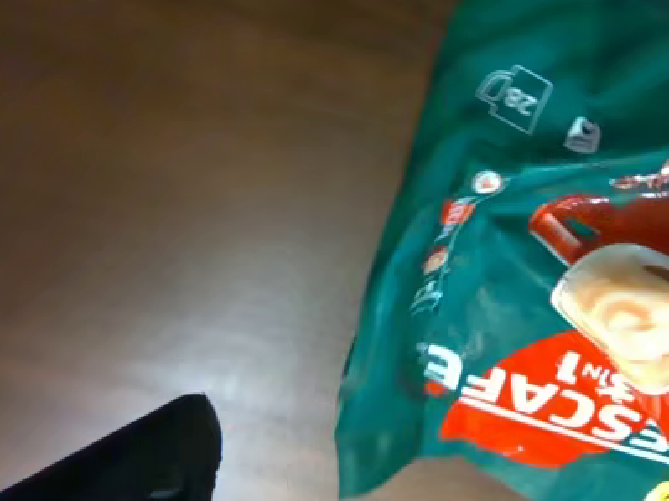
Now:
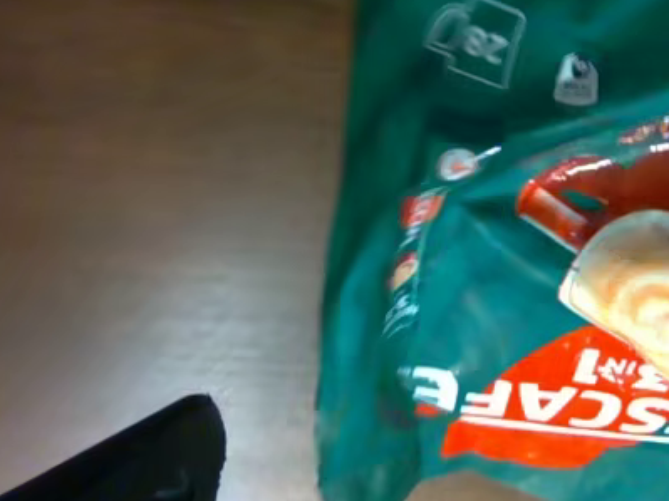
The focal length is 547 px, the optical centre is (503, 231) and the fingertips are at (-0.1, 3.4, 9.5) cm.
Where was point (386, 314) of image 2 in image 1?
[416, 292]
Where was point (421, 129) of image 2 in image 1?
[464, 153]
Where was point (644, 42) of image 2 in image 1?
[641, 115]
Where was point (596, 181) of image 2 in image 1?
[592, 214]
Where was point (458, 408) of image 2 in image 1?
[460, 388]
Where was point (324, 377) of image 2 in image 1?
[359, 338]
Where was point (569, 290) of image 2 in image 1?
[559, 295]
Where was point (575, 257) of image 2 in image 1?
[567, 269]
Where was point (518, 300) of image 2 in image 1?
[520, 300]
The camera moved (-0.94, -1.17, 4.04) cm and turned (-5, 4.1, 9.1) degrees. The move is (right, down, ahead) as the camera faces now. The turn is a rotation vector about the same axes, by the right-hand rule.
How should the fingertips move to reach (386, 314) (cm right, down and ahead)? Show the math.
In image 1: (416, 292)
Lens distortion: small
Corrected for the turn = (416, 292) rotated by (5, -4.1, -9.1) degrees = (383, 261)
Disparity in y = 261 - 314 = -53 px
Pixels from centre = 261 - 231 = 30 px
Depth = (focal length * move down - pixels from centre * move ahead) / disparity = (547 * (-1.17) - 30 * 4.04) / (-53) = (-639.99 - 121.2) / (-53) = -761.19 / (-53) = 14.4 cm
Right of the camera = (x - centre x) * depth / focal length = (386 - 503) * 14.4 / 547 = -3.1 cm
Down from the camera = (y - centre y) * depth / focal length = (314 - 231) * 14.4 / 547 = 2.2 cm
From the fingertips = (right, down, depth) - fingertips = (-3.1, 2.2, 14.4) - (-0.1, 3.4, 9.5) = (-3.0, -1.2, 4.9) cm
Between the fingers? no
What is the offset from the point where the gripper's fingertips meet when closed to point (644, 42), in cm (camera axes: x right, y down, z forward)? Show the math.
In image 1: (641, 115)
Lens distortion: small
Corrected for the turn = (641, 115) rotated by (5, -4.1, -9.1) degrees = (579, 49)
Disparity in x = 579 - 644 = -65 px
Pixels from centre = 579 - 503 = 76 px
Depth = (focal length * move right - pixels from centre * move ahead) / disparity = (547 * (-0.94) - 76 * 4.04) / (-65) = (-514.18 - 307.04) / (-65) = -821.22 / (-65) = 12.6 cm
Right of the camera = (x - centre x) * depth / focal length = (644 - 503) * 12.6 / 547 = 3.2 cm
Down from the camera = (y - centre y) * depth / focal length = (42 - 231) * 12.6 / 547 = -4.4 cm
From the fingertips = (right, down, depth) - fingertips = (3.2, -4.4, 12.6) - (-0.1, 3.4, 9.5) = (3.3, -7.8, 3.1) cm
Between the fingers? no
